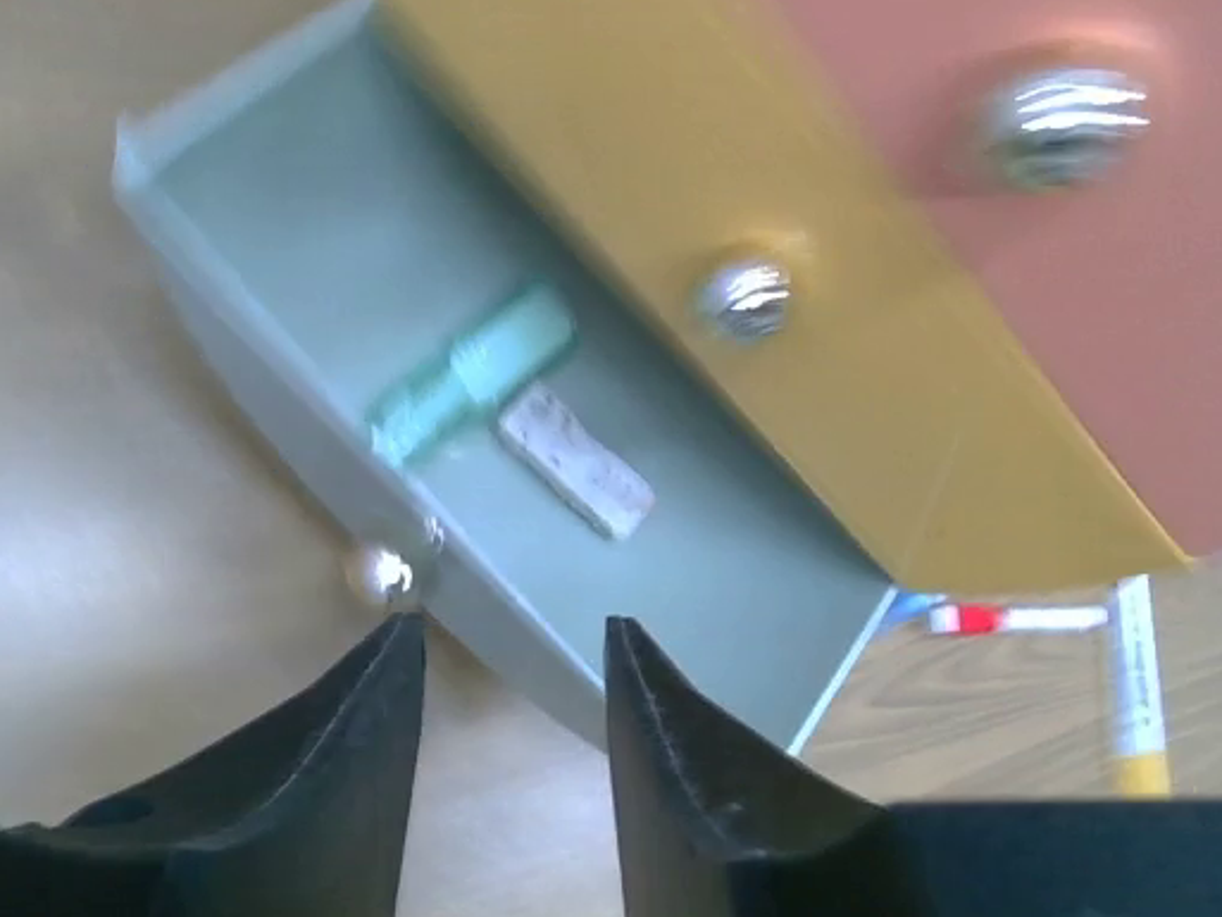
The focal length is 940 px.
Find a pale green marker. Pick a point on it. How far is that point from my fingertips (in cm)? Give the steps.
Where the fingertips would meet: pixel (511, 636), depth ≈ 14.9 cm
Pale green marker: pixel (515, 341), depth ≈ 29.2 cm
Ahead = object depth - fingertip depth = 29.2 - 14.9 = 14.3 cm
Right of the fingertips ≈ -0.5 cm
Down from the fingertips ≈ -7.4 cm
Straight-line distance = √(ahead² + right² + down²) = √(14.3² + (-0.5)² + (-7.4)²) = 16.1 cm
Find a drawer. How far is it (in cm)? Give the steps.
Position in the image: (332, 232)
Edge pixels: (204, 89), (787, 747)
Apparent span = √((787 - 204)² + (747 - 89)²) = 879 px
Real span ≈ 21.7 cm
Depth = focal length · real span / apparent span = 940 · 21.7 / 879 = 23.2 cm
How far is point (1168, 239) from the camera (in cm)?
15.3
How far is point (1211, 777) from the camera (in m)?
0.482
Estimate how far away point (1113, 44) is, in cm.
13.6
